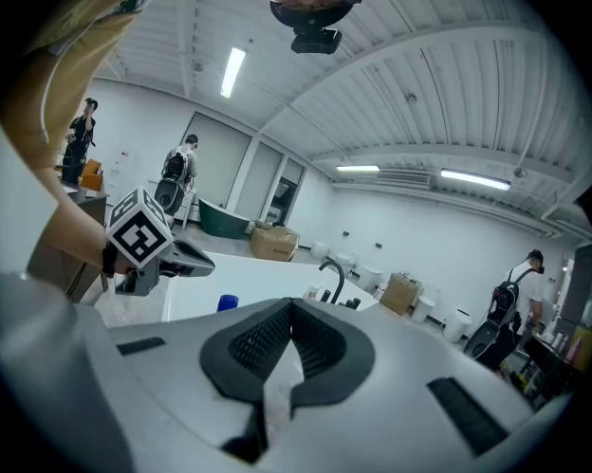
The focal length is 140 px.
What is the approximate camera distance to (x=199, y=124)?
7.843ft

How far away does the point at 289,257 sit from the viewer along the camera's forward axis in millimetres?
3014

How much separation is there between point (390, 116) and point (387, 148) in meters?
0.73

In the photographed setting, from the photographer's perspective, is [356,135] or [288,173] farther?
[288,173]

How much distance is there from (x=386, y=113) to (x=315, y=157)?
2.45m

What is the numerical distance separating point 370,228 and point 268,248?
2844 millimetres

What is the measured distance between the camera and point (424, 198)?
2692 mm

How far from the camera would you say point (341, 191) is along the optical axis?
4722 millimetres

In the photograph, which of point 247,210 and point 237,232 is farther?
point 247,210

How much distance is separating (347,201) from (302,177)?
1668 mm

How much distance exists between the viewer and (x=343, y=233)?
4385 millimetres

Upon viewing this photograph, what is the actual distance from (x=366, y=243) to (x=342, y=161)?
7.443 ft

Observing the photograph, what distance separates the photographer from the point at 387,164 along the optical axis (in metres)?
2.71

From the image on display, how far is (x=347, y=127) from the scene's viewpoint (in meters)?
2.12

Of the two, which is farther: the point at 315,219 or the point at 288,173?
the point at 315,219

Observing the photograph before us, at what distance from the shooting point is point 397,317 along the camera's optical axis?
7.040ft

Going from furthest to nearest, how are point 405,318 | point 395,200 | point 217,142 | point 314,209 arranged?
point 314,209, point 395,200, point 217,142, point 405,318

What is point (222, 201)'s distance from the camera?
336.3 cm

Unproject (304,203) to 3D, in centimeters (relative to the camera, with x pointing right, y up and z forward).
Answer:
(25.9, 106.2, 447.5)

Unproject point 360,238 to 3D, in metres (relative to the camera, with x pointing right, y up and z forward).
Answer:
(1.874, -0.063, 3.916)

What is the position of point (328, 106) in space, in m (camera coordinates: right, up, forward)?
(0.536, 2.089, 1.775)

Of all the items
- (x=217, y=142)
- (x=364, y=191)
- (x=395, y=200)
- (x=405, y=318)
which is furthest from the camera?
(x=364, y=191)

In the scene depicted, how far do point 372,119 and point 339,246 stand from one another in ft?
11.46
